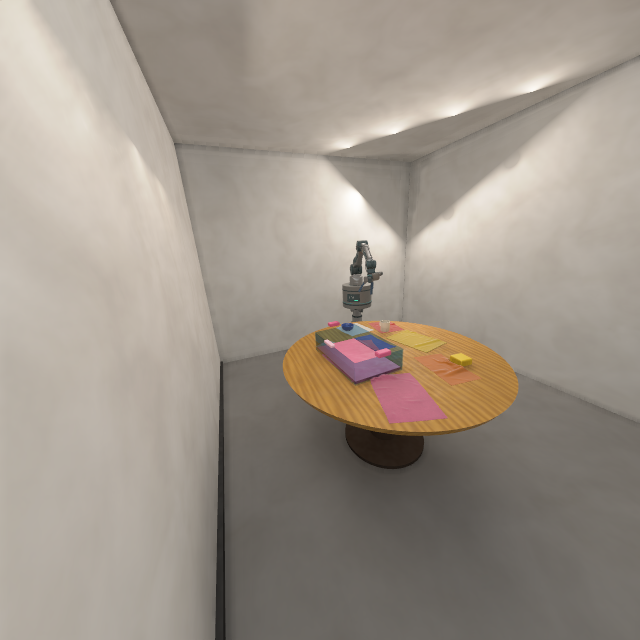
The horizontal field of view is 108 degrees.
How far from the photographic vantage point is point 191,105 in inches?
70.55

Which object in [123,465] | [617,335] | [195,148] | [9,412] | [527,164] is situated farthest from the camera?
[195,148]

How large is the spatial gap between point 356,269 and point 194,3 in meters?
2.009

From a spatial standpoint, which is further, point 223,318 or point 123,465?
point 223,318

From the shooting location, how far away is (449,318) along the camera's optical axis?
3.255m

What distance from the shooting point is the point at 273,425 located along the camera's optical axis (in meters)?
2.019

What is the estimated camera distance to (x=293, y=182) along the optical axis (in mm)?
2905

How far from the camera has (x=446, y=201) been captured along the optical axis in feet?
9.850

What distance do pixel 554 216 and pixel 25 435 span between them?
3.224 meters

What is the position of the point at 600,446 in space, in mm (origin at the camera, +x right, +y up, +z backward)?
(1988, -896, -1643)

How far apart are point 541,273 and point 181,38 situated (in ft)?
10.494

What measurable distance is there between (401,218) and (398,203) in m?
0.223

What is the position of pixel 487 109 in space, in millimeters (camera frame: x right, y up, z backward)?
(1523, 1913, -2107)

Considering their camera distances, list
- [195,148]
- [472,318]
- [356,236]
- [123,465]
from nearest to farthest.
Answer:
[123,465] → [195,148] → [472,318] → [356,236]

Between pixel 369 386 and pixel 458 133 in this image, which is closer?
pixel 369 386

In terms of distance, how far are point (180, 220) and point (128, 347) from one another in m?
1.683

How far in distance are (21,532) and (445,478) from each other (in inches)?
72.67

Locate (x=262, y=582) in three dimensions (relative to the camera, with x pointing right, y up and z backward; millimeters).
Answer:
(-267, -1218, -1076)

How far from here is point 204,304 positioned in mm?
2515

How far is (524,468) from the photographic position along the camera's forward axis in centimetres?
152.2

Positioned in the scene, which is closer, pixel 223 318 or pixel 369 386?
pixel 369 386

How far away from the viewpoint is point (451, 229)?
9.853 ft

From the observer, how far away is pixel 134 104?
112.6 cm
